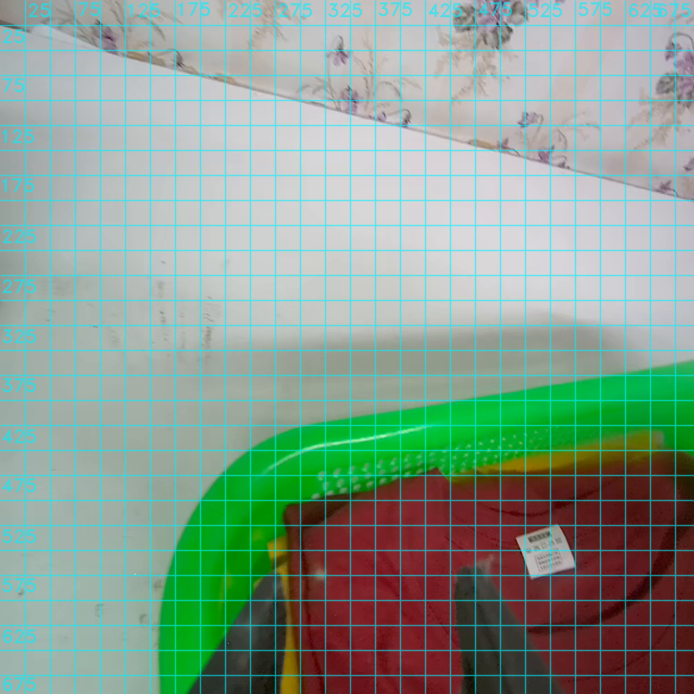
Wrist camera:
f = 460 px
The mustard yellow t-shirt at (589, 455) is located 24 cm from the end effector's fingertips.
